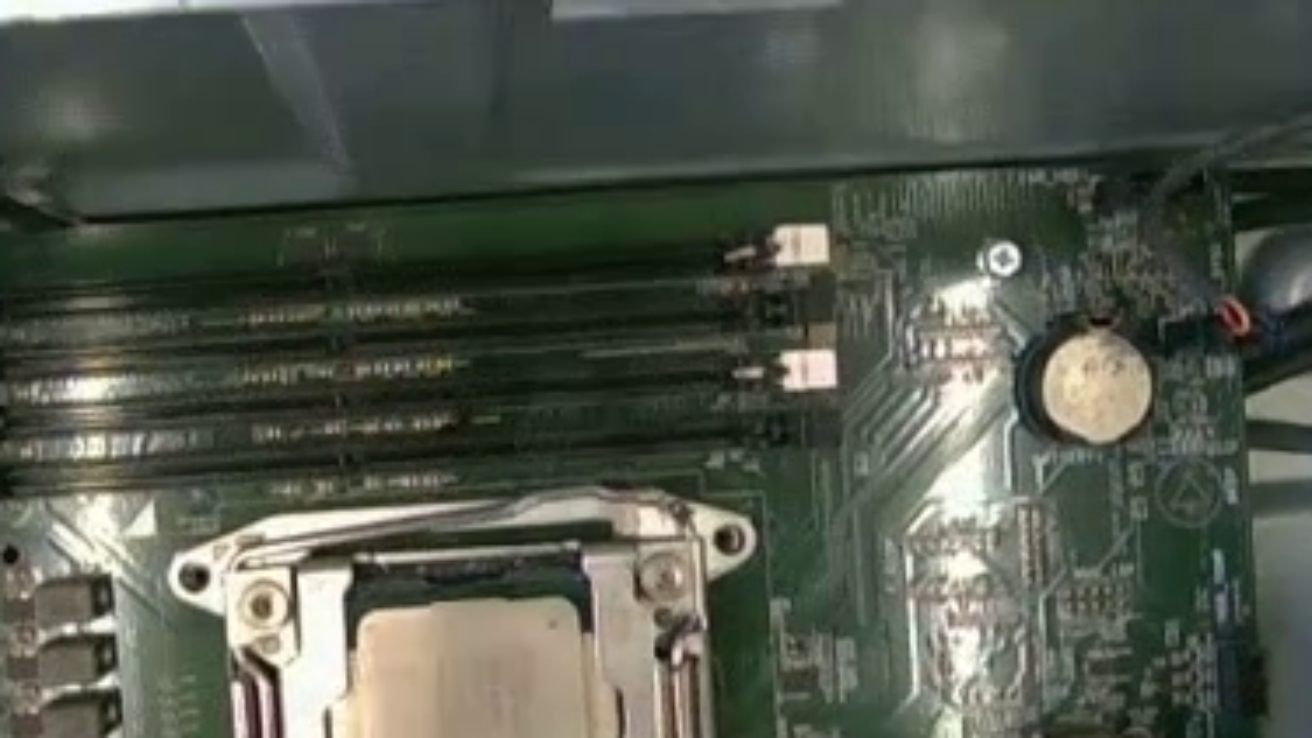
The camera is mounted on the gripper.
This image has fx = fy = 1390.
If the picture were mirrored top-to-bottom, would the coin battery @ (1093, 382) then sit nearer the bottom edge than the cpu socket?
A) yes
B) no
A
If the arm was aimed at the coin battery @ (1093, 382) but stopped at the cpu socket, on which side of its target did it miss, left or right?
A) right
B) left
B
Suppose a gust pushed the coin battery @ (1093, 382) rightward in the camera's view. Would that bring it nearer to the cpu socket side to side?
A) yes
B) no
B
